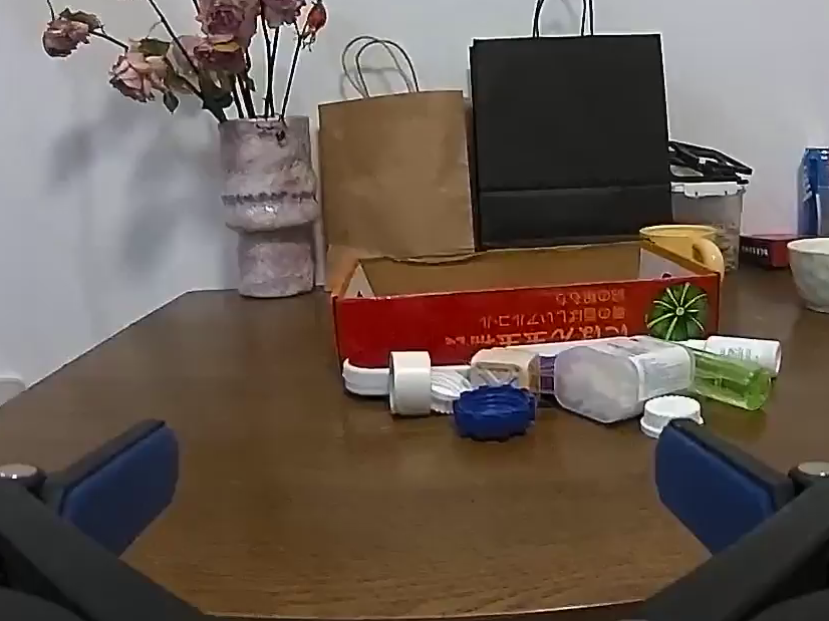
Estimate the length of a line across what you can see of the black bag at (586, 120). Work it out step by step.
True span ≈ 26.2 cm
Edges: (469, 128), (667, 116)
Apparent span = √((667 - 469)² + (128 - 116)²) = 198 px
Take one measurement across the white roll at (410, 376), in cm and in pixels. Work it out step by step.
True span ≈ 4.6 cm
Edges: (410, 351), (410, 416)
Apparent span = 416 - 351 = 65 px
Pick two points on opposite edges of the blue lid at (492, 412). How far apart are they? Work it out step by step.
True span ≈ 5.5 cm
Edges: (452, 412), (536, 412)
Apparent span = 536 - 452 = 84 px
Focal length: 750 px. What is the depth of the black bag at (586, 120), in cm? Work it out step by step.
Depth = focal length · true span / apparent span = 750 · 26.2 / 198 = 99.2 cm
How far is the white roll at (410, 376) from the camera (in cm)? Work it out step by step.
Depth = focal length · true span / apparent span = 750 · 4.6 / 65 = 53.1 cm
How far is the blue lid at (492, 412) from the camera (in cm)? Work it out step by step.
Depth = focal length · true span / apparent span = 750 · 5.5 / 84 = 49.1 cm
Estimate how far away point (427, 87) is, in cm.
106.0
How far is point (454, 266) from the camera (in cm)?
84.1
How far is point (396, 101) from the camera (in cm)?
101.5
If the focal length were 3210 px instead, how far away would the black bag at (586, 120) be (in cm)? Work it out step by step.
Depth = focal length · true span / apparent span = 3210 · 26.2 / 198 = 424.8 cm
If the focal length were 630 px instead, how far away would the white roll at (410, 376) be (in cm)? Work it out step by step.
Depth = focal length · true span / apparent span = 630 · 4.6 / 65 = 44.6 cm
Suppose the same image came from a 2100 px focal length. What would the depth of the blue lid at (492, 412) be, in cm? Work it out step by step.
Depth = focal length · true span / apparent span = 2100 · 5.5 / 84 = 137.5 cm
